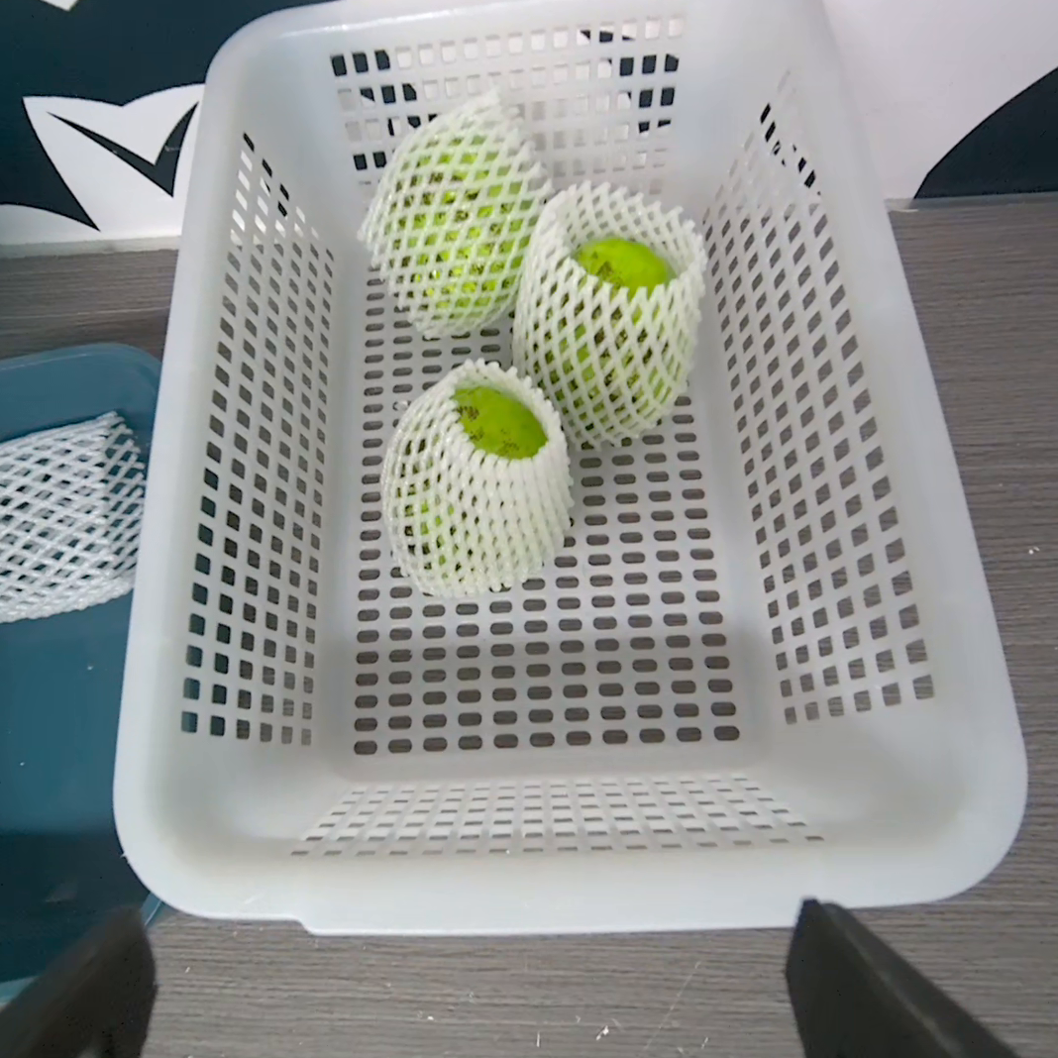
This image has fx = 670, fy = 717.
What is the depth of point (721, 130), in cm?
32.2
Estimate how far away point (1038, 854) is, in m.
0.262
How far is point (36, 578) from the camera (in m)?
0.301
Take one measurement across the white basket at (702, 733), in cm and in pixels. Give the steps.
Actual span ≈ 26.7 cm
Edges: (152, 459), (946, 434)
Span in pixels = √((946 − 152)² + (459 − 434)²) = 794 px
